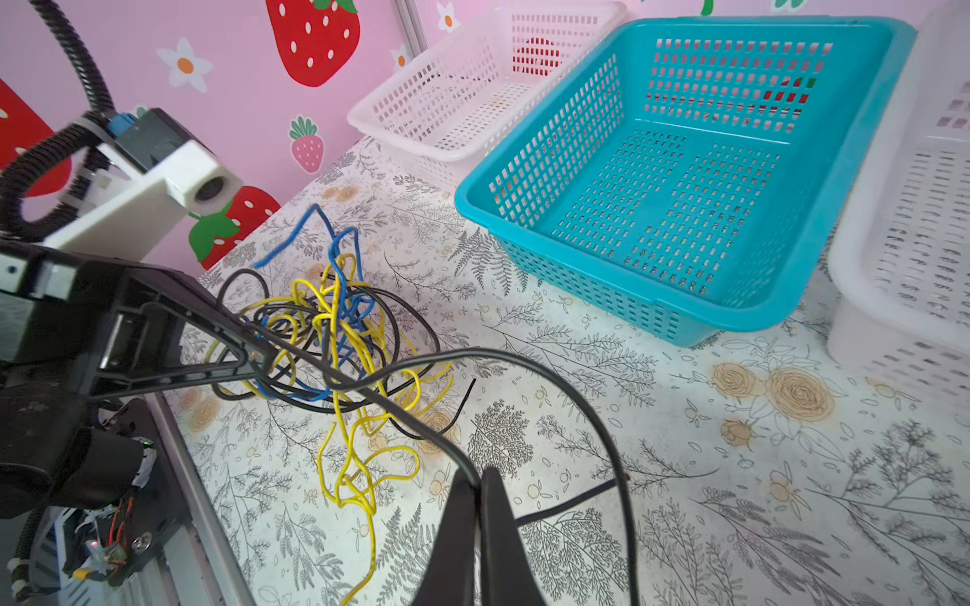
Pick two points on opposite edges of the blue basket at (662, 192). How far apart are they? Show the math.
Actual size: about 27.6 cm
Edges: (566, 78), (840, 208)
Size in pixels = sqrt((840 - 566)^2 + (208 - 78)^2) = 303 px
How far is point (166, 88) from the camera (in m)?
0.492
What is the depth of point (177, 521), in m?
0.318
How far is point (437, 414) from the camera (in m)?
0.316
